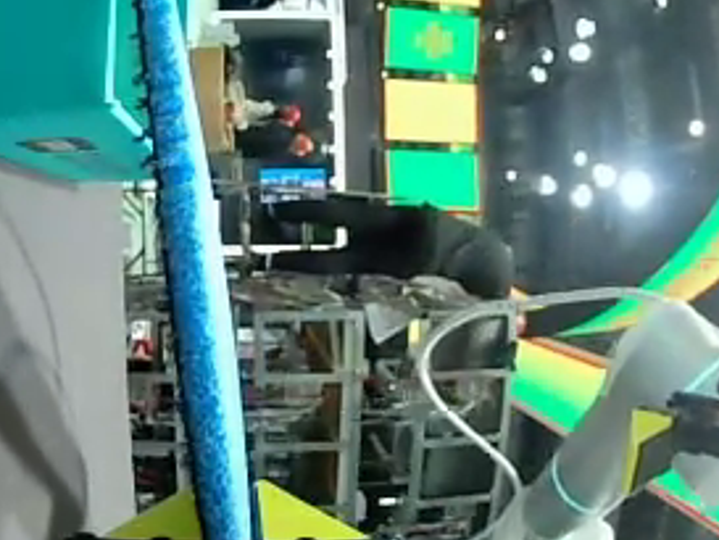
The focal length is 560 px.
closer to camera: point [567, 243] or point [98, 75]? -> It's point [98, 75].
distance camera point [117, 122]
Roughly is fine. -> Approximately 33 centimeters.
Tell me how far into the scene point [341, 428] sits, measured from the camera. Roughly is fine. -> Estimated at 243 centimeters.
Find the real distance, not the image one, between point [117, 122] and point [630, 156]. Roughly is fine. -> Roughly 574 centimeters.
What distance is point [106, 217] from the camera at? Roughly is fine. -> Roughly 77 centimeters.
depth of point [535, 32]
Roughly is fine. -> About 619 centimeters.
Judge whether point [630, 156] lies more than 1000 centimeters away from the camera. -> nope
